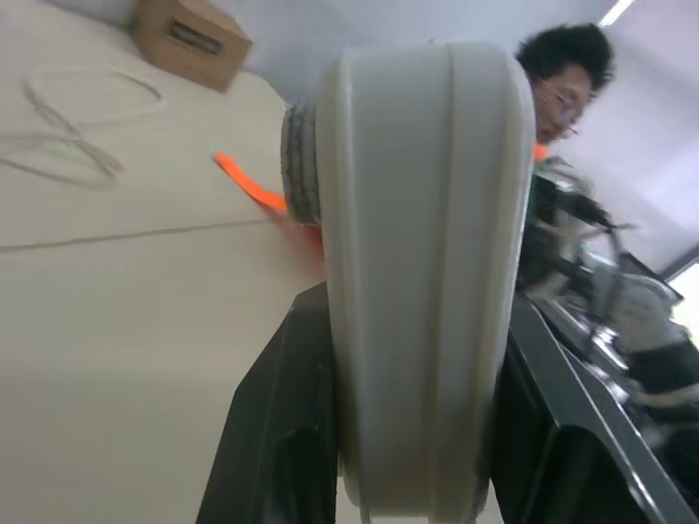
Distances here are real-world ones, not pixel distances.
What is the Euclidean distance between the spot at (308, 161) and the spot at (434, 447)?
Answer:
46 millimeters
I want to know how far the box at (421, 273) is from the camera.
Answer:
58 millimeters
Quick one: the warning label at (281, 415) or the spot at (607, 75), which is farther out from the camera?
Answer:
Warning label not found
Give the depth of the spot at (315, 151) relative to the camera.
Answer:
62 millimeters
